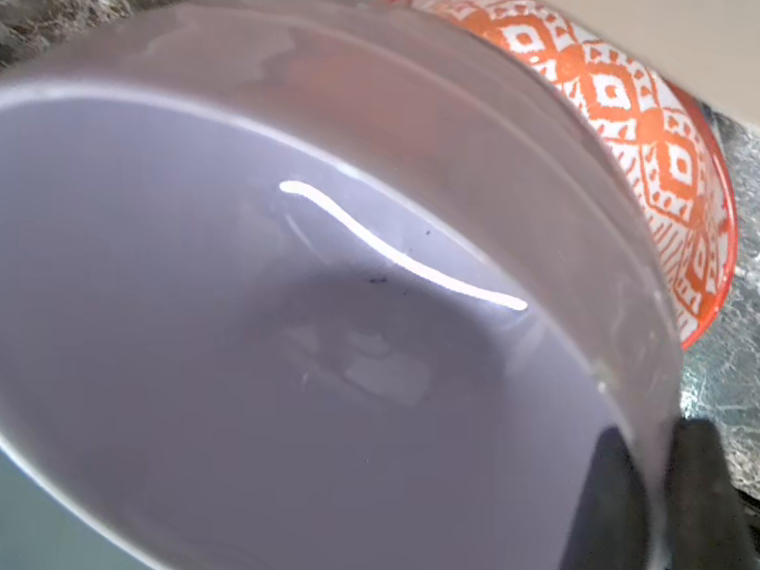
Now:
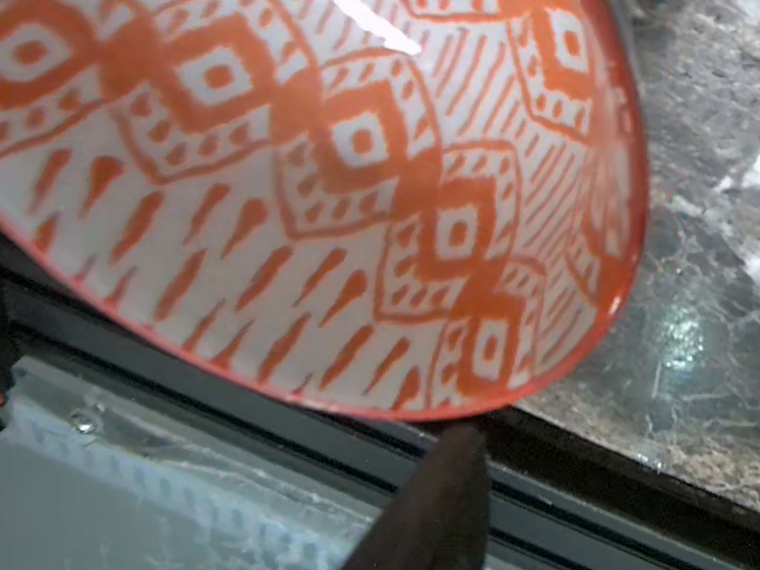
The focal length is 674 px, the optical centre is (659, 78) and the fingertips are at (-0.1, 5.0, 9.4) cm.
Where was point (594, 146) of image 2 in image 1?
[693, 228]
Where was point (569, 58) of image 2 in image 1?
[678, 173]
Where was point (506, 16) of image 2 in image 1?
[639, 142]
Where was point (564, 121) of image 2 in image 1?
[672, 211]
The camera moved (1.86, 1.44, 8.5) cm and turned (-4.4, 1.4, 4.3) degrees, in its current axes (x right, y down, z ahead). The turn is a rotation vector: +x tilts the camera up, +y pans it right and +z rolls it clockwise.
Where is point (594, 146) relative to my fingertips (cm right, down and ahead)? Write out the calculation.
Match in image 1: (693, 228)
Lens distortion: small
Corrected for the turn = (693, 228) rotated by (4.4, -1.4, -4.3) degrees = (685, 172)
Disparity in x = 685 - 594 = 91 px
Pixels from centre = 685 - 659 = 26 px
Depth = (focal length * move right - pixels from centre * move ahead) / disparity = (674 * 1.86 - 26 * 8.5) / 91 = (1253.64 - 221) / 91 = 1032.64 / 91 = 11.3 cm
Right of the camera = (x - centre x) * depth / focal length = (594 - 659) * 11.3 / 674 = -1.1 cm
Down from the camera = (y - centre y) * depth / focal length = (146 - 78) * 11.3 / 674 = 1.1 cm
Offset = (right, down, depth) - fingertips = (-1.1, 1.1, 11.3) - (-0.1, 5.0, 9.4) = (-1.0, -3.9, 1.9) cm
Between the fingers? no
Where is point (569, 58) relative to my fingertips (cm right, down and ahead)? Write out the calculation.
Match in image 1: (678, 173)
Lens distortion: small
Corrected for the turn = (678, 173) rotated by (4.4, -1.4, -4.3) degrees = (667, 120)
Disparity in x = 667 - 569 = 98 px
Pixels from centre = 667 - 659 = 8 px
Depth = (focal length * move right - pixels from centre * move ahead) / disparity = (674 * 1.86 - 8 * 8.5) / 98 = (1253.64 - 68) / 98 = 1185.64 / 98 = 12.1 cm
Right of the camera = (x - centre x) * depth / focal length = (569 - 659) * 12.1 / 674 = -1.6 cm
Down from the camera = (y - centre y) * depth / focal length = (58 - 78) * 12.1 / 674 = -0.4 cm
Offset = (right, down, depth) - fingertips = (-1.6, -0.4, 12.1) - (-0.1, 5.0, 9.4) = (-1.5, -5.4, 2.7) cm
Between the fingers? no
